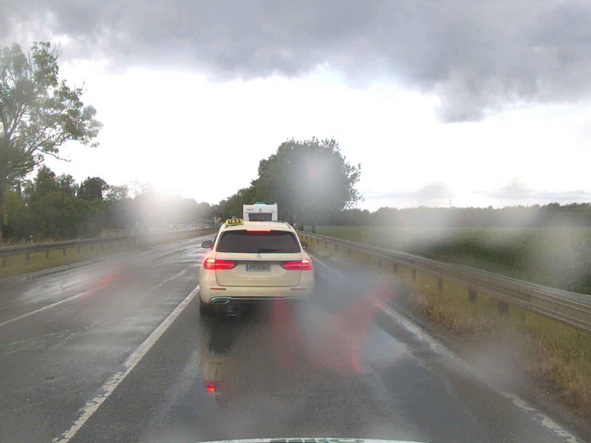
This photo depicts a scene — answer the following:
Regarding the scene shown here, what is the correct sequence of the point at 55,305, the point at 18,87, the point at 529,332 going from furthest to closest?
the point at 18,87 → the point at 55,305 → the point at 529,332

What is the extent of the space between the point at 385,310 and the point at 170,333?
400 centimetres

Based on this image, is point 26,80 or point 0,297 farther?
point 26,80

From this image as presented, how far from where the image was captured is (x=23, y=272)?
18500 mm

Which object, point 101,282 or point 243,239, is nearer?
point 243,239

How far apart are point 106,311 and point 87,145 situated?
27.1 meters

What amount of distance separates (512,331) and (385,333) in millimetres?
1601

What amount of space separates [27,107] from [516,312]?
28.3m

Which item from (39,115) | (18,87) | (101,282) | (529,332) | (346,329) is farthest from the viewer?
(18,87)

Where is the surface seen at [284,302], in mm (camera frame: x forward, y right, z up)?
(8661, -153, -1124)

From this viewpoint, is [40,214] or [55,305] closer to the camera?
[55,305]

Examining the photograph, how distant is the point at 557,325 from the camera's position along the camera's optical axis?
7.50 m

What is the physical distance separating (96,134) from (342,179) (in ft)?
134

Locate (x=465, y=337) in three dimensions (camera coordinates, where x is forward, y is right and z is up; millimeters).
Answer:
(7696, 2187, -1419)

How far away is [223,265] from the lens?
866 cm

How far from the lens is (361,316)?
8.64 meters

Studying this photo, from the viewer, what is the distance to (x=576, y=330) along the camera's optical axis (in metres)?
7.05

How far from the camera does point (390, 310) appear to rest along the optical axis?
10307 mm

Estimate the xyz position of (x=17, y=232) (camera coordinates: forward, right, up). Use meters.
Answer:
(53.94, -25.31, -0.97)

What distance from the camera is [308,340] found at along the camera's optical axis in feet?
25.5

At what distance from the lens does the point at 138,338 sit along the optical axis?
7708 mm

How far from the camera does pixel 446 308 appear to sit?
9252mm

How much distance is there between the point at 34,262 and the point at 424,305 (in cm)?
1849
